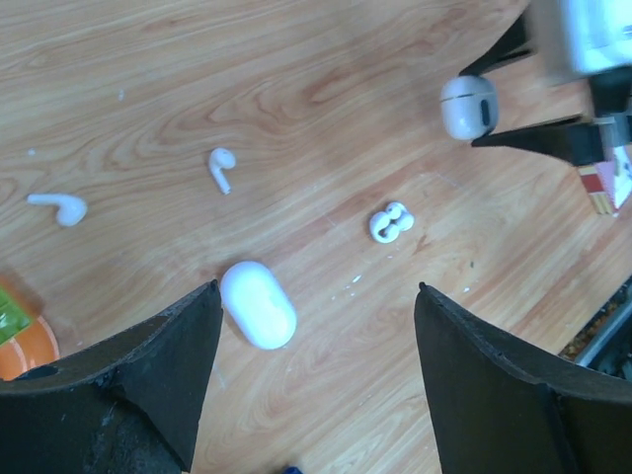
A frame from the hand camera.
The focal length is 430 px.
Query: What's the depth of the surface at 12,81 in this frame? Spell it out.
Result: twenty-five centimetres
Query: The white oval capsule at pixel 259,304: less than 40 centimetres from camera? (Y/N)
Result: Y
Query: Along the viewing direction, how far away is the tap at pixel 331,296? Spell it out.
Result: no tap visible
